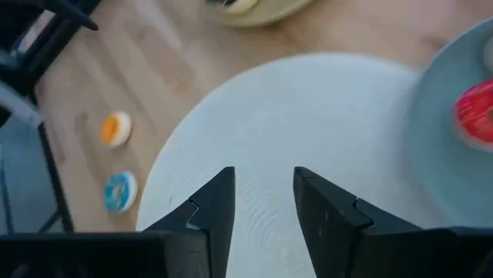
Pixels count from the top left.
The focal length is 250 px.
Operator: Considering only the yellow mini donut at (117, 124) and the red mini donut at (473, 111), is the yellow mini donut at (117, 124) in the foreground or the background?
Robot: the background
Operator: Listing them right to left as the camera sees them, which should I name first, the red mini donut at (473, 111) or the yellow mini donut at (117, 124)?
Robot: the red mini donut
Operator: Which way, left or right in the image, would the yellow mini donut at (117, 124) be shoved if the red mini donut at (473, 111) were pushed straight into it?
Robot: left
